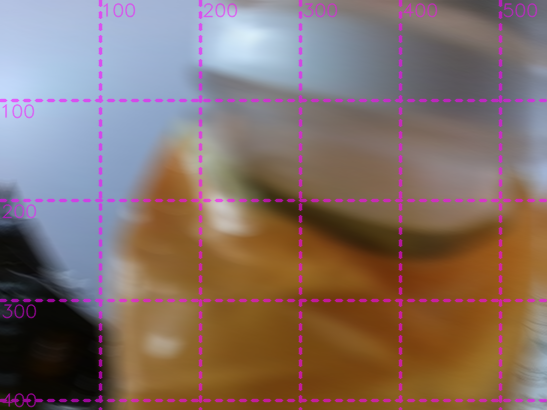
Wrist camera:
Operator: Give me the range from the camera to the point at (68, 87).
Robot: 0.331 metres.
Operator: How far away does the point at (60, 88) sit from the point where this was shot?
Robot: 0.330 metres.
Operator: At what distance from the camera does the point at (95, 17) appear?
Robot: 0.297 metres.
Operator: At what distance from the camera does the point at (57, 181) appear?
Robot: 0.367 metres.
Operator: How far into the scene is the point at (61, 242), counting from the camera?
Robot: 0.394 metres.
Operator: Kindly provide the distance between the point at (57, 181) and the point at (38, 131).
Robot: 0.086 metres.
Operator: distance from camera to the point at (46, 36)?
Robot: 0.299 metres.
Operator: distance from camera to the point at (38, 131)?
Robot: 0.338 metres.
